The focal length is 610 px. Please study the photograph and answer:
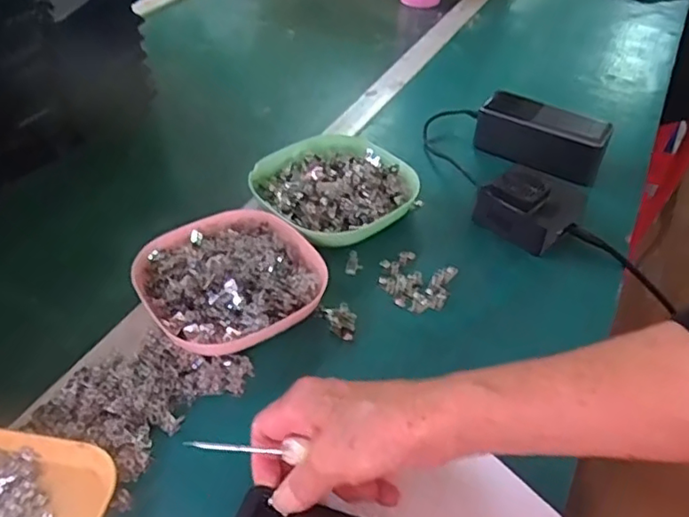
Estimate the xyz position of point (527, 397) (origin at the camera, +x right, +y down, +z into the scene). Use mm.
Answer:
(89, 67, 293)

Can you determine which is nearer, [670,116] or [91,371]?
[91,371]

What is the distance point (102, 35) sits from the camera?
0.65 m

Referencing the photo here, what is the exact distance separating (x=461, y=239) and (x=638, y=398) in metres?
0.28

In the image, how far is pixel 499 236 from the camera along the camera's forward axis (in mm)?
554

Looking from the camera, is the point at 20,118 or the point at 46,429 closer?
the point at 46,429

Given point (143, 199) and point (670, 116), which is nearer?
point (143, 199)

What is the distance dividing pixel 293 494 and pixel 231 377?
0.12 meters

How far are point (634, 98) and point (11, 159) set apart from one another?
2.453 ft

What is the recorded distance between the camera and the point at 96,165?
0.68 meters

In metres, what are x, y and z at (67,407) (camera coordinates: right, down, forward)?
(-0.182, 0.098, 0.400)

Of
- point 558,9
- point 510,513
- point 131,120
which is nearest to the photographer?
point 510,513

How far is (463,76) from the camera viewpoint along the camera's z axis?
32.50 inches

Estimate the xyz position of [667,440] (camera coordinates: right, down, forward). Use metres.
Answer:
(0.152, 0.085, 0.286)

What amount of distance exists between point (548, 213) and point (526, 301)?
0.09 m

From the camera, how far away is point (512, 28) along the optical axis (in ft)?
3.12

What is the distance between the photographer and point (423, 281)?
0.51 m

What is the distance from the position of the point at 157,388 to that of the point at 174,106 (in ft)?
1.33

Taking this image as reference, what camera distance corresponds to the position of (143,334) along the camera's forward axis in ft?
1.50

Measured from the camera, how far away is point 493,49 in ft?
2.93

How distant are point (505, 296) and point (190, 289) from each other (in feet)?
0.84

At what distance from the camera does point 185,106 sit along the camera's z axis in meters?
0.71

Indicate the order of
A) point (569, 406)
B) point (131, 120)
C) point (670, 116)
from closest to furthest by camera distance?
point (569, 406) → point (131, 120) → point (670, 116)
